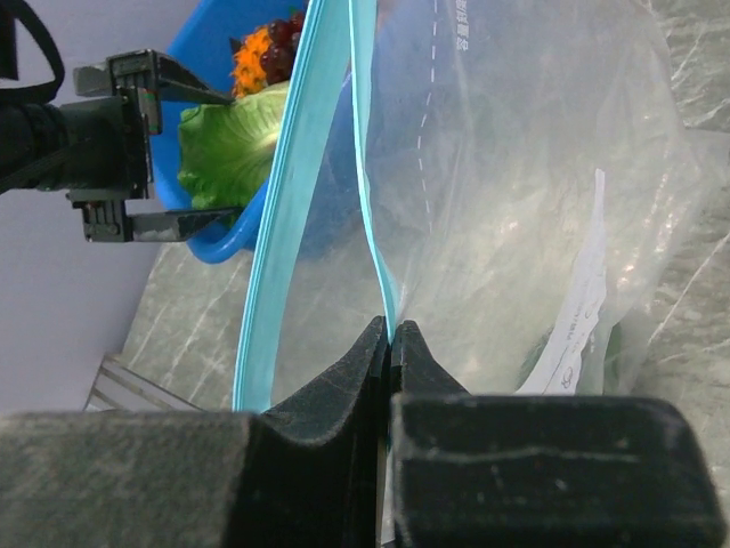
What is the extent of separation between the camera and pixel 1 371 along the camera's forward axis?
25.06 inches

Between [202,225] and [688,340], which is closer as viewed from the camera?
[688,340]

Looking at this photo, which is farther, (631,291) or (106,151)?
(106,151)

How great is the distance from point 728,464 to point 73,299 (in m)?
0.72

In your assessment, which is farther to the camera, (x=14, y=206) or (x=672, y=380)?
(x=14, y=206)

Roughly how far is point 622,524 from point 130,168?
0.41 metres

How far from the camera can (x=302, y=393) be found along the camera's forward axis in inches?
3.56

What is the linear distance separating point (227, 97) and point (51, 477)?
1.466 ft

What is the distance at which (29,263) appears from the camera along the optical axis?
63.4cm

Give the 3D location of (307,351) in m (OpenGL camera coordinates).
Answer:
(-0.056, -0.076, -0.498)

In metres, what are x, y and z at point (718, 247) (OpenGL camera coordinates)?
(0.241, 0.018, -0.313)

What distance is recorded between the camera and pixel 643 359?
1.059 ft

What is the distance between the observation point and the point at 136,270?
73.0 cm

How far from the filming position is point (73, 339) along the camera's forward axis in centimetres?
69.1

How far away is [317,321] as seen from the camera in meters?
0.50

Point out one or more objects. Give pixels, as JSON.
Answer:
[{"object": "white label", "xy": [577, 332]}]

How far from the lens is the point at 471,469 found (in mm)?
30

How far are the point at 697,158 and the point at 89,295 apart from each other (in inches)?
28.02
